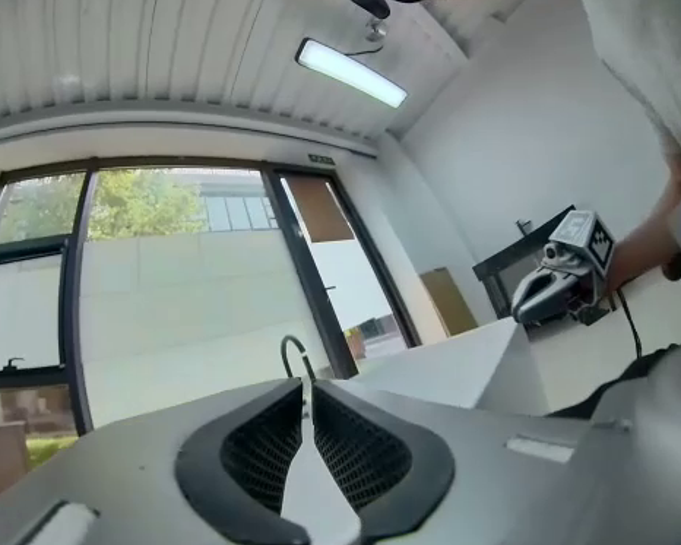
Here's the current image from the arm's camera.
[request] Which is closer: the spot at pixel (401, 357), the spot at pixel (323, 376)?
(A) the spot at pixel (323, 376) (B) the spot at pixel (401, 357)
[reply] B
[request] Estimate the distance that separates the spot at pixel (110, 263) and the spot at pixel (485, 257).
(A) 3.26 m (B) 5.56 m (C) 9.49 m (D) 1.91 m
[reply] A
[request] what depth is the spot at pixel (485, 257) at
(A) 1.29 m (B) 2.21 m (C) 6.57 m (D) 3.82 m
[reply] B
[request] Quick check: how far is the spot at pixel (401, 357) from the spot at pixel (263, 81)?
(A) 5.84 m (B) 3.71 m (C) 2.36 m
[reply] C
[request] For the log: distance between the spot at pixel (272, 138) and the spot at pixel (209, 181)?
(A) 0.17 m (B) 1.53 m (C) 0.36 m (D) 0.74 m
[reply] D
